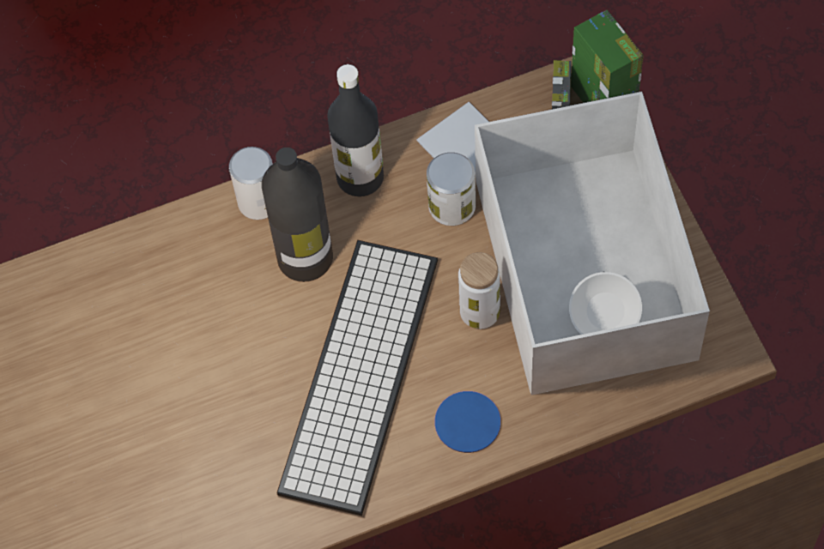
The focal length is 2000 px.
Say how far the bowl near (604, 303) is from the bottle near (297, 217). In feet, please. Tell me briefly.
The distance is about 1.6 feet.
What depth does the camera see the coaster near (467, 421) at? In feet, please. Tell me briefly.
That's 9.8 feet.
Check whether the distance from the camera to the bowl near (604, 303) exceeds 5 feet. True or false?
True
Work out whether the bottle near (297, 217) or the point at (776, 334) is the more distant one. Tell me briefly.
The point at (776, 334) is the farther one.
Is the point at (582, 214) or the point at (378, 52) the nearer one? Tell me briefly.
Looks like the point at (582, 214).
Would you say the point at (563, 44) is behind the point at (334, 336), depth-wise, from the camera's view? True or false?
True
